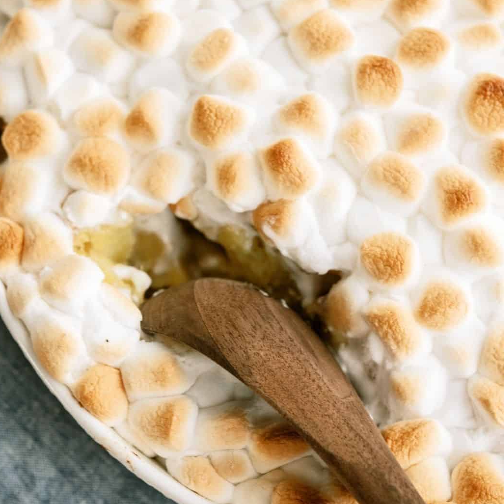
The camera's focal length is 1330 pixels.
Prompt: Depth estimate for the mini marshmallow at [319, 39], please. In m, please. Number only.
Response: 0.338

Prompt: Depth estimate for the spot at [73, 311], please. In m, please. Number only.
Response: 0.334

Prompt: Depth estimate for the spot at [183, 360], please. In m, please. Number only.
Response: 0.333

Prompt: Depth estimate for the spot at [350, 249], please. In m, please. Number only.
Response: 0.328

Prompt: Depth estimate for the spot at [463, 225], please. In m, please. Number only.
Response: 0.322

Prompt: What distance separates the mini marshmallow at [319, 39] from the spot at [183, 360]? In m, please. Number only.
Response: 0.088

Prompt: Could you work out the distance between the spot at [463, 225] and the spot at [73, 311]? In m, please. Number only.
Response: 0.099

